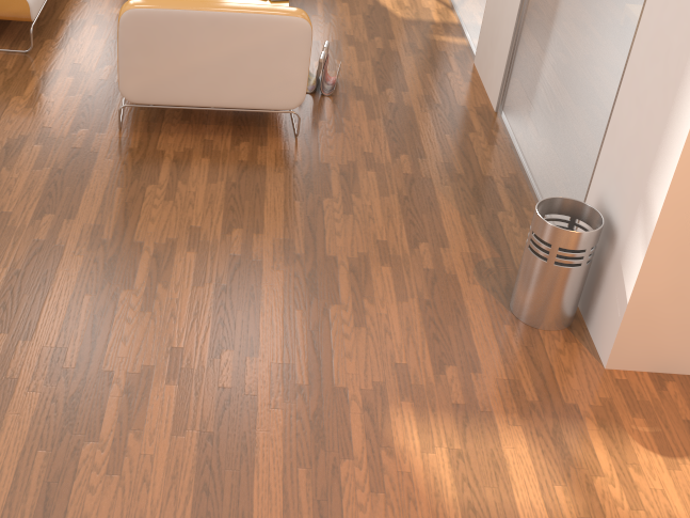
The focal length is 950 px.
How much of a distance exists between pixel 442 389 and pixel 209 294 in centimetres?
95

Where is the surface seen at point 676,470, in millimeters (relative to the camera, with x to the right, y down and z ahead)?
(1062, 677, 3165)

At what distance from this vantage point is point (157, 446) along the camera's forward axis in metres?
2.93

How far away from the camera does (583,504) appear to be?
2988 mm

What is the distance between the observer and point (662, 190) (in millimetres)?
3168

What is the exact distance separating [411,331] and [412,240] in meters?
0.63

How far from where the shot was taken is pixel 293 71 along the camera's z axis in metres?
4.52

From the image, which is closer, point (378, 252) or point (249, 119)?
point (378, 252)

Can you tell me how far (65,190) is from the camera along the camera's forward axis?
4.10m

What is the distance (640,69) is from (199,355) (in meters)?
1.85

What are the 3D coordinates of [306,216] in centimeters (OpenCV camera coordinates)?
(-17, -19, 417)

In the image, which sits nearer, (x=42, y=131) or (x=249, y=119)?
(x=42, y=131)

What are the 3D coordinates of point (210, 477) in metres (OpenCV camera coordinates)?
(-0.41, 0.66, 2.86)

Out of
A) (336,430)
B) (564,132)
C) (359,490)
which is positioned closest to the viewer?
(359,490)

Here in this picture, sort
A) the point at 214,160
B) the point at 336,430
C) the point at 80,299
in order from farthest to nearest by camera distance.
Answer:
the point at 214,160, the point at 80,299, the point at 336,430

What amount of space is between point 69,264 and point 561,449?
194 cm

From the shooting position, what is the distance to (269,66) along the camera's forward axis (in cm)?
449

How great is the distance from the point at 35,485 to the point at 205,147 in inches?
86.7

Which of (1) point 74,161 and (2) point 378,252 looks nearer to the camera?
(2) point 378,252

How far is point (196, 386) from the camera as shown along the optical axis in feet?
10.4

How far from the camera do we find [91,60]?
5274 mm

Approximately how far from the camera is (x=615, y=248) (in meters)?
3.52

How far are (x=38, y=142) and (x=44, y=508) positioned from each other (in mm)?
2235
